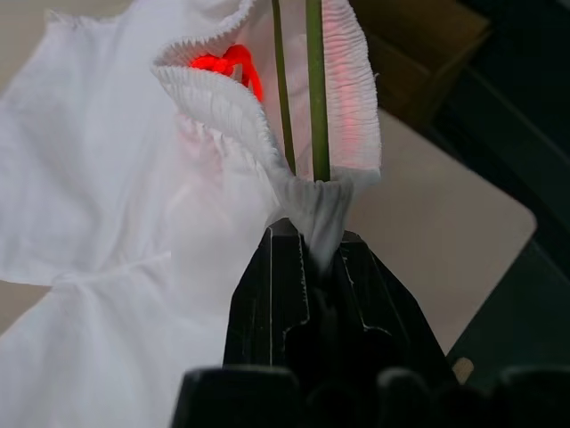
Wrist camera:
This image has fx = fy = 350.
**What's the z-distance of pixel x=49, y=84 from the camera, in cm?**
35.7 cm

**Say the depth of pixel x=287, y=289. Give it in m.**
0.063 m

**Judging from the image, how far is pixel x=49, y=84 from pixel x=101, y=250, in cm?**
22.1 cm

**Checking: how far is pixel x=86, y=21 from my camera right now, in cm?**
39.7 cm

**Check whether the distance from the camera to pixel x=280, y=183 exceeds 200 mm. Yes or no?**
no

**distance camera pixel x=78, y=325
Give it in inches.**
8.8 in

